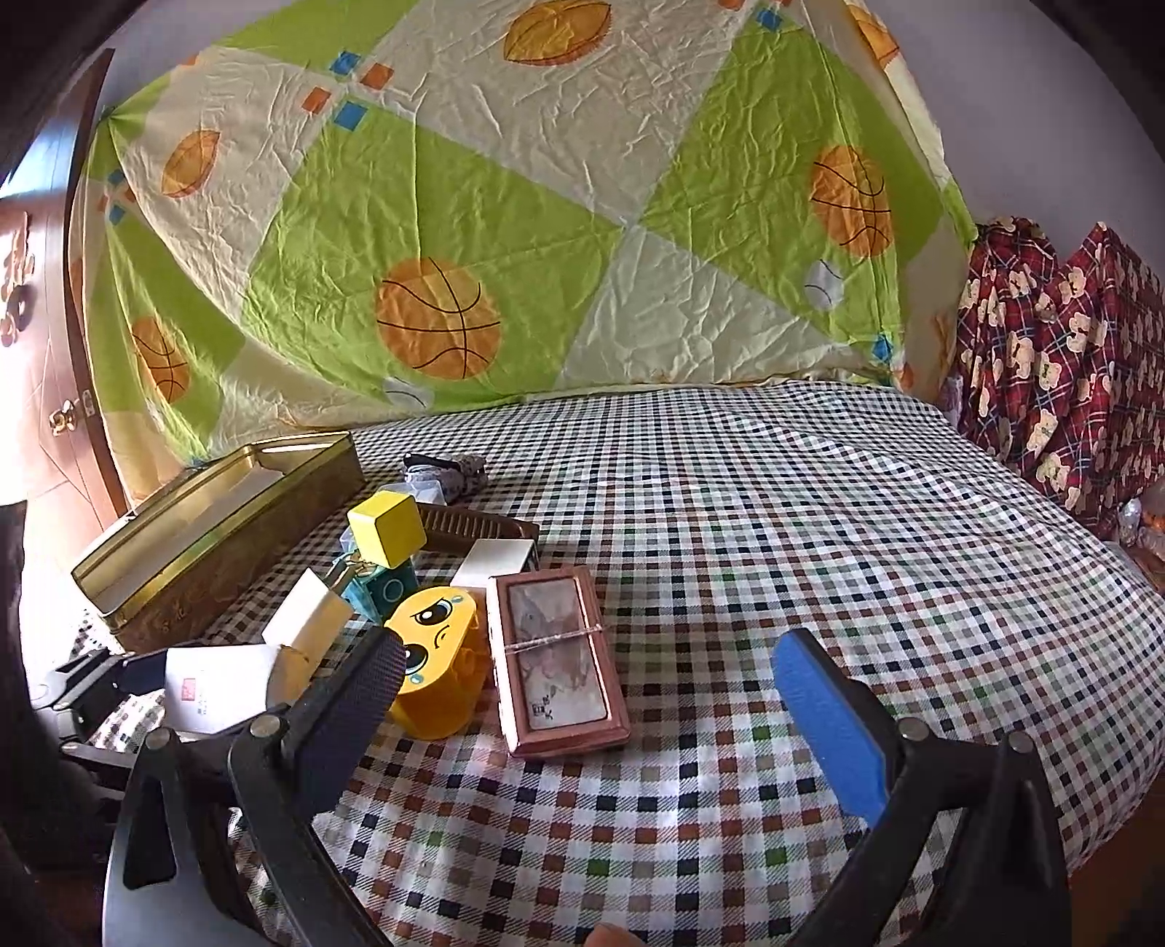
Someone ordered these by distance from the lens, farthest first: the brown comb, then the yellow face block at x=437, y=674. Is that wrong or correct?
correct
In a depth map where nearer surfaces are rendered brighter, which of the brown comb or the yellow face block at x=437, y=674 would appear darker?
the brown comb
